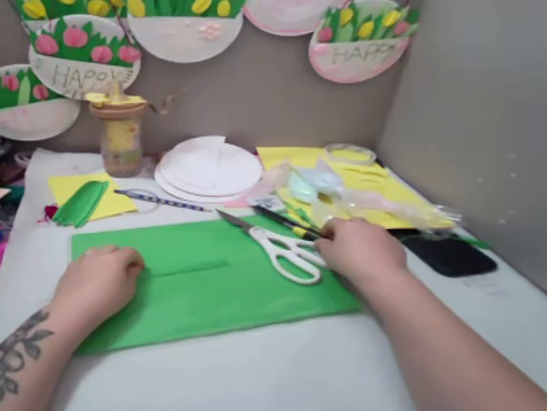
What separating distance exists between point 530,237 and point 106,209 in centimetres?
53.1

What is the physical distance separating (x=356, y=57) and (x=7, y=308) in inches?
27.13

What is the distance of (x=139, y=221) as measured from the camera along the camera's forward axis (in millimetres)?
588

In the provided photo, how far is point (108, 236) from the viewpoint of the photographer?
21.44 inches

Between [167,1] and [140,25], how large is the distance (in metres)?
0.058

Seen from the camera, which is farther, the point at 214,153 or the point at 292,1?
the point at 214,153

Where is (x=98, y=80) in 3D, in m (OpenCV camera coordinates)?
(-0.272, -0.263, 0.602)

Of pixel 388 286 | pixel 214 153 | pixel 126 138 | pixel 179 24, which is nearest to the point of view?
pixel 388 286

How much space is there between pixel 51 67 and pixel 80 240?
362mm

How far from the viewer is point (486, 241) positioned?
2.074ft

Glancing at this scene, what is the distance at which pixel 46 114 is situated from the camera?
0.633m

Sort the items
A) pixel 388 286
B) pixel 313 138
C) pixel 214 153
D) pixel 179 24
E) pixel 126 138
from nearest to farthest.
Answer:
pixel 388 286, pixel 179 24, pixel 126 138, pixel 214 153, pixel 313 138

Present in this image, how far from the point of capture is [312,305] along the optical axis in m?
0.493

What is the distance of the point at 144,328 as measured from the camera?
16.65 inches

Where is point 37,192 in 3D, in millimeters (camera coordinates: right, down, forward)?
(-354, -22, 581)

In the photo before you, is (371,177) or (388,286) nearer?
(388,286)

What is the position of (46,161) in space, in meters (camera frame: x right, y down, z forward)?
(-0.388, -0.097, 0.658)

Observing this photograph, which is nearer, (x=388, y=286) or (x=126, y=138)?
(x=388, y=286)

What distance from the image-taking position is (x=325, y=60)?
68.8 centimetres

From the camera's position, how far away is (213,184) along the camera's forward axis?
0.678 meters

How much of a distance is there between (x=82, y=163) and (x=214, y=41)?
35.6 centimetres

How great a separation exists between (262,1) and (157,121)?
11.91 inches

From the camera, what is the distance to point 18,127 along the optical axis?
2.056 feet
